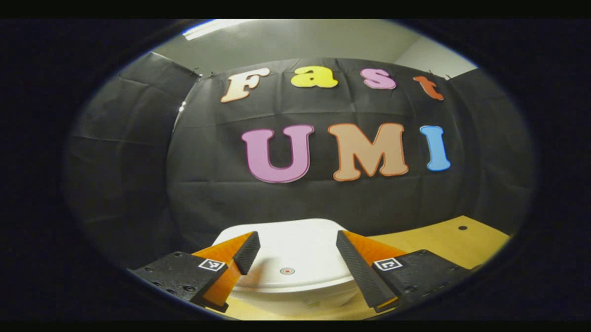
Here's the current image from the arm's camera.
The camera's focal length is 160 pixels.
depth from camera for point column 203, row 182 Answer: 64.1 cm
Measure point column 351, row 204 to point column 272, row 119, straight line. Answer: 52.6 cm
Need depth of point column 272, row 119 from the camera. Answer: 64.9 cm
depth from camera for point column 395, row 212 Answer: 54.8 cm
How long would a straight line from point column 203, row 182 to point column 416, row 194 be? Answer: 98.6 cm
